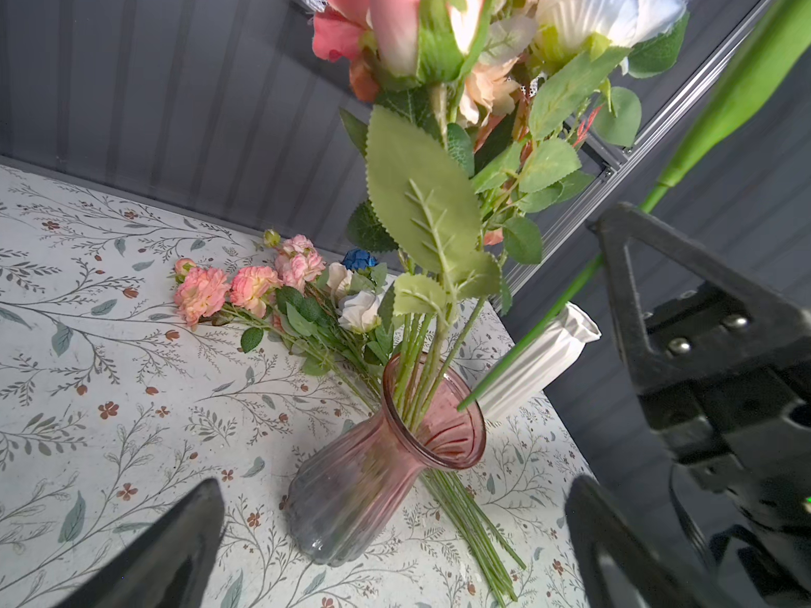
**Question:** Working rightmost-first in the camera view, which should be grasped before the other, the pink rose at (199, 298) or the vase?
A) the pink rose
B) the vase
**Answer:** B

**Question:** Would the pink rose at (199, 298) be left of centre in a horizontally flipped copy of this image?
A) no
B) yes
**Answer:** A

